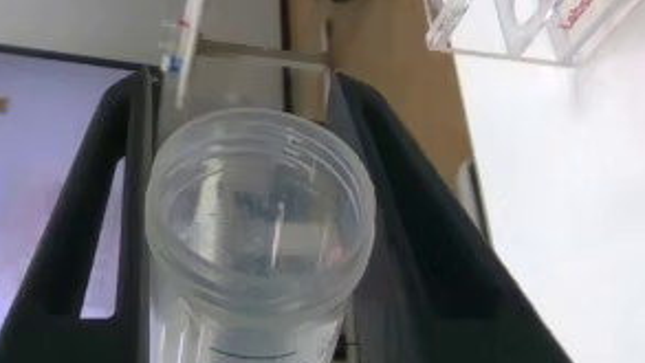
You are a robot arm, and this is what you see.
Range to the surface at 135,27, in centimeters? 369.4 centimeters.
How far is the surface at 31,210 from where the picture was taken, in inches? 114.5 inches.
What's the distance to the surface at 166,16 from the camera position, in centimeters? 380.0 centimeters.
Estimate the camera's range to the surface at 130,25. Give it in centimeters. 369.4 centimeters.
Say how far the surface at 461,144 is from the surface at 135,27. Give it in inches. 88.5 inches.
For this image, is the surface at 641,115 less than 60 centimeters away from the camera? Yes.
